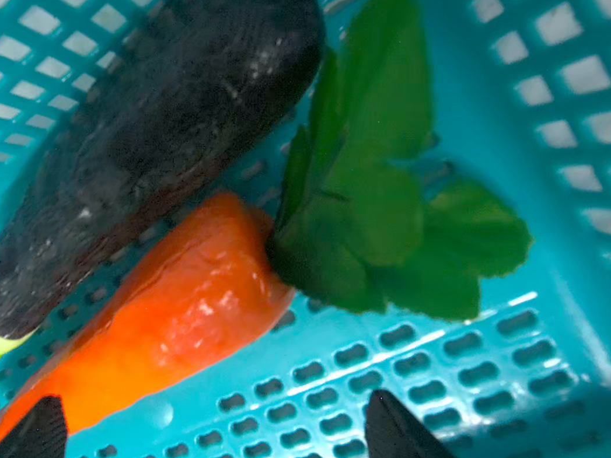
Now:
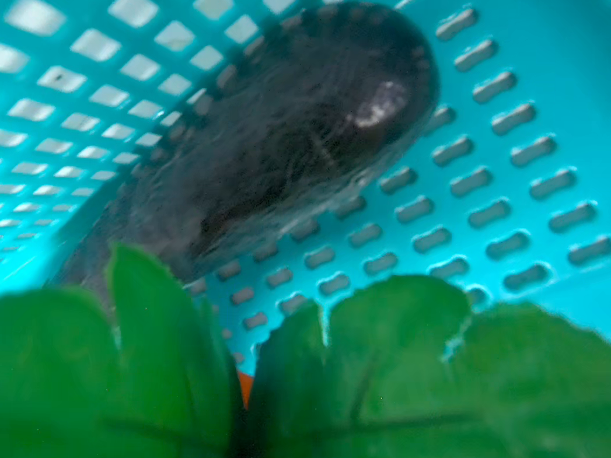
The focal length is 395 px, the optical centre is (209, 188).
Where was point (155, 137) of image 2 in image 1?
[72, 102]
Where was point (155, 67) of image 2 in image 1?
[57, 23]
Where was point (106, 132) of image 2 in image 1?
[17, 90]
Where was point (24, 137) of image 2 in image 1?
out of view
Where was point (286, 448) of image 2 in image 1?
moved
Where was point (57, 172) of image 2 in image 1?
out of view
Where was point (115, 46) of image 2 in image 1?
out of view
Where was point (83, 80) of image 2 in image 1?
out of view
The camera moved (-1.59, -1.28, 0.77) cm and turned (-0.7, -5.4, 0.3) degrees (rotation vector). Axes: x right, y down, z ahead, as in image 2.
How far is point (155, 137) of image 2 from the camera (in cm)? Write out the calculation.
Match in image 1: (72, 102)
Lens distortion: small
Corrected for the turn = (72, 102) rotated by (0.7, 5.4, -0.3) degrees = (112, 100)
Parallax in x = 112 − 155 = -43 px
Pixels from centre = 112 − 209 = -97 px
Depth = (focal length × move right − pixels from centre × move ahead) / parallax = (395 × (-1.59) − (-97) × 0.77) / (-43) = (-628.05 − (-74.69)) / (-43) = -553.36 / (-43) = 12.9 cm
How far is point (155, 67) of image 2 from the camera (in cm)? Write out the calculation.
Match in image 1: (57, 23)
Lens distortion: small, but non-square pixels can throw off triangulation
Estimated depth ≈ 9.2 cm
